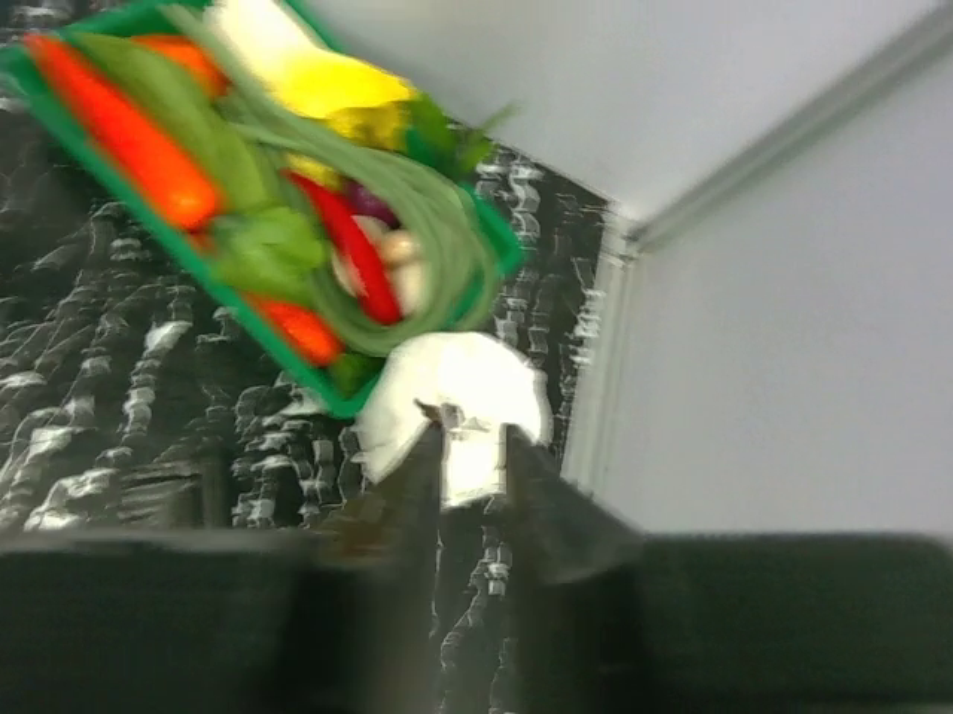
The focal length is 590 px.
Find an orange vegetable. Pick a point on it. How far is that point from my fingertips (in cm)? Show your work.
Where the fingertips would meet: pixel (475, 439), depth ≈ 14.9 cm
Orange vegetable: pixel (154, 162), depth ≈ 43.4 cm
Forward = object depth − fingertip depth = 43.4 − 14.9 = 28.5 cm
Right of the fingertips ≈ -24.5 cm
Down from the fingertips ≈ -17.0 cm
Total distance = √(forward² + right² + down²) = √(28.5² + (-24.5)² + (-17.0)²) = 41.2 cm
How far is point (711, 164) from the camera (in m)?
0.628
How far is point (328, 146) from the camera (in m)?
0.480
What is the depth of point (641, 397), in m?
0.634
